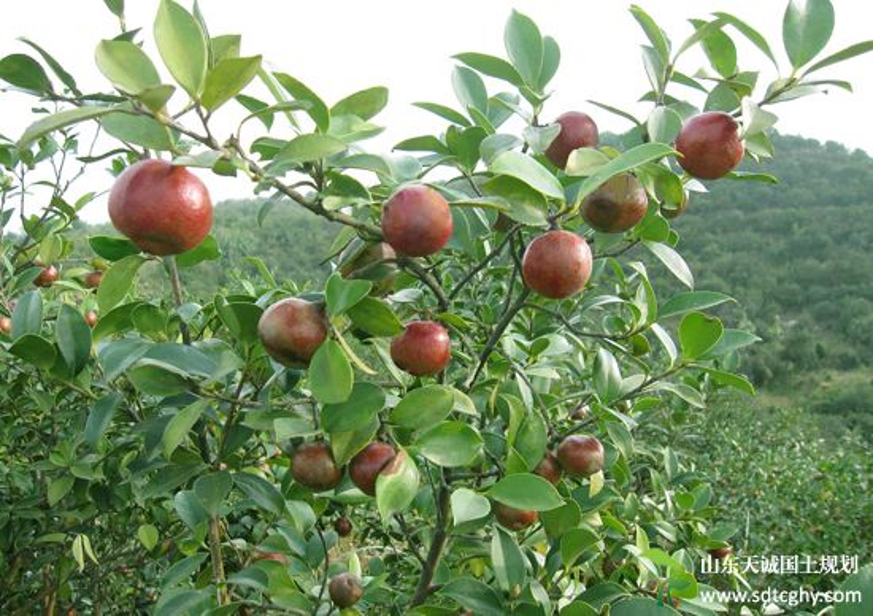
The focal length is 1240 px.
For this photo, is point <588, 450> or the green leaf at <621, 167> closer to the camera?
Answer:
green leaf at <621, 167>
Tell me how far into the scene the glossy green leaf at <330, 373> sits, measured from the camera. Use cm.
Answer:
63.2
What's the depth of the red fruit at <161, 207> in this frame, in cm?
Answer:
60.0
